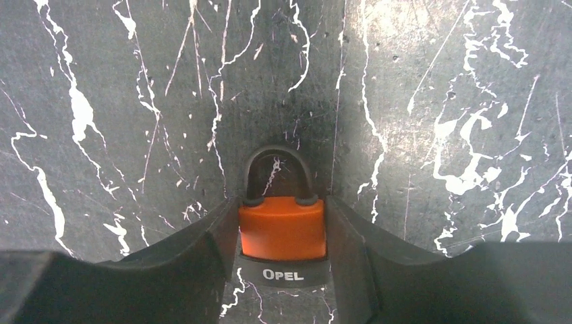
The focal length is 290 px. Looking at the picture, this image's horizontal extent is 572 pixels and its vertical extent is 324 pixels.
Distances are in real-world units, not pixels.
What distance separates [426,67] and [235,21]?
8.2cm

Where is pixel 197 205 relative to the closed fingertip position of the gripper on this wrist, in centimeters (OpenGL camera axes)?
(-4.7, -0.3, -1.2)

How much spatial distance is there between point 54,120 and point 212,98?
85mm

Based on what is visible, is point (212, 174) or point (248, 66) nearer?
point (248, 66)

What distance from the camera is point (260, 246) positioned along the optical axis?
140 millimetres

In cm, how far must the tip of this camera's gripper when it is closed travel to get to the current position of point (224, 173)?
3.4

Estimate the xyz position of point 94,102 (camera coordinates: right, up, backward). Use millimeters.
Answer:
(-94, 31, -141)

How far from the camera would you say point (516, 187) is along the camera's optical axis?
13.9cm

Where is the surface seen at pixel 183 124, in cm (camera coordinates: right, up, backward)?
(-5.0, 2.0, -14.2)

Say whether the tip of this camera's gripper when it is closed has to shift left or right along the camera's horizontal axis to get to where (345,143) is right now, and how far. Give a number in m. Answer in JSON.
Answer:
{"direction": "right", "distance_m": 0.030}

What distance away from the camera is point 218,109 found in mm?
137

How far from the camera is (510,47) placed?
4.55 inches

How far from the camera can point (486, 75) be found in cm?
12.1

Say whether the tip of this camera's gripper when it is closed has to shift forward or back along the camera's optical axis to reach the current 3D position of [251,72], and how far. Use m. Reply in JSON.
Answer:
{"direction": "back", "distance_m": 0.020}

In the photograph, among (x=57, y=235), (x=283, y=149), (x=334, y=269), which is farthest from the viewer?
(x=57, y=235)

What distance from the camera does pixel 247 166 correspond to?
5.72 inches

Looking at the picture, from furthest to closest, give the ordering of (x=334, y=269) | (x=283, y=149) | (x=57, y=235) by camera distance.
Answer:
(x=57, y=235)
(x=283, y=149)
(x=334, y=269)

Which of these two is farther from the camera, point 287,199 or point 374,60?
point 287,199

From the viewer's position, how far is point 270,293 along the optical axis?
0.184m

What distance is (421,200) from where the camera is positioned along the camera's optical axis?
0.483 feet

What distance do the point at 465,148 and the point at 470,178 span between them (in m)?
0.016

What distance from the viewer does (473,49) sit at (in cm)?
11.7

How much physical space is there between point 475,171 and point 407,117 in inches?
1.74

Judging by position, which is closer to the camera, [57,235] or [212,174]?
[212,174]

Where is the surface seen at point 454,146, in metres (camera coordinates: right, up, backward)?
(0.078, 0.008, -0.134)

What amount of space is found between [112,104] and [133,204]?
0.057m

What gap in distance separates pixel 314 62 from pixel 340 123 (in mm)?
29
